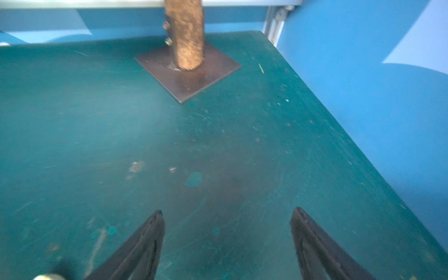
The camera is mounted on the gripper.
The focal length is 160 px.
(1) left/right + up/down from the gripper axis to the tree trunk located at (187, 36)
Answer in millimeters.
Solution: left: 64, up: 103
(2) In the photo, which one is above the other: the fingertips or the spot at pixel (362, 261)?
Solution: the fingertips
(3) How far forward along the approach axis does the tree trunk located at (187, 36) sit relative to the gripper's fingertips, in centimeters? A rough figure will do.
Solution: 23
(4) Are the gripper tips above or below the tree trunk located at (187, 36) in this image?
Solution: below
